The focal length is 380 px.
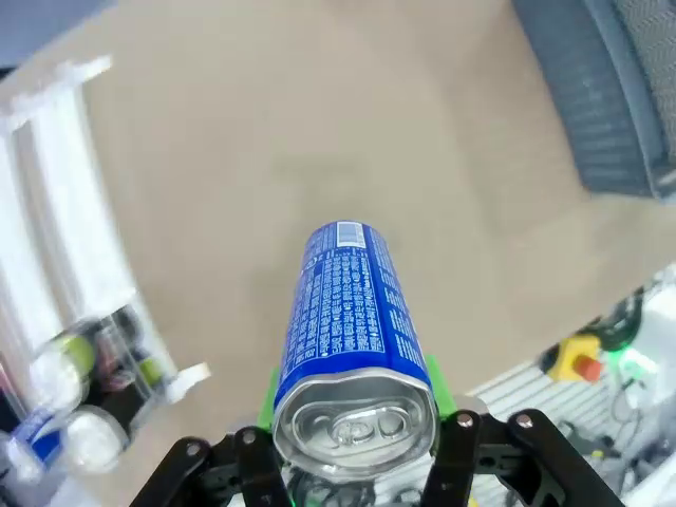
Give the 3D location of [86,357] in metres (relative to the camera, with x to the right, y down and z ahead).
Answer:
(-0.197, 0.076, 0.248)

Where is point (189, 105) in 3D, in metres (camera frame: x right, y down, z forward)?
(-0.151, -0.157, 0.349)

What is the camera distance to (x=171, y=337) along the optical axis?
380 mm

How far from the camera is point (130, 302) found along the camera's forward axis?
1.190 feet

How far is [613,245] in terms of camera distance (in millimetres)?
416

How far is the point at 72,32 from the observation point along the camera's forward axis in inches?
12.49

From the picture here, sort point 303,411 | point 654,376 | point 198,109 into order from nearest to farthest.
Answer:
point 303,411
point 198,109
point 654,376

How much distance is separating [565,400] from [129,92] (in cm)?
82.2

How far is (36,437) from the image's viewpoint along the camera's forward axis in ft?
0.863

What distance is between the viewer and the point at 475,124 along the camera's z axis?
1.240 ft

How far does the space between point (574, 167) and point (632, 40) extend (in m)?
0.258

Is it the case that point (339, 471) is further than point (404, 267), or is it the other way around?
point (404, 267)

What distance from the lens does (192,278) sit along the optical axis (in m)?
0.374

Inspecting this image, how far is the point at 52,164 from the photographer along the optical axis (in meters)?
0.332

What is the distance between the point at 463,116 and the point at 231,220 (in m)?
0.264

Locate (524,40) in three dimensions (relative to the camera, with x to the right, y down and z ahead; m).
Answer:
(0.222, -0.261, 0.369)

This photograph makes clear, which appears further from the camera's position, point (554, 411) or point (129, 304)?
point (554, 411)

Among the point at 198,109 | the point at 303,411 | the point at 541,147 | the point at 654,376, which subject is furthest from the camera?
the point at 654,376

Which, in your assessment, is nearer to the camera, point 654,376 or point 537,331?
point 537,331

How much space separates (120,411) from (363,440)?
24.6cm

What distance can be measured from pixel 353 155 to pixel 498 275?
205 millimetres

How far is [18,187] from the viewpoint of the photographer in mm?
334

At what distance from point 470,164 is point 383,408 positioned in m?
0.330
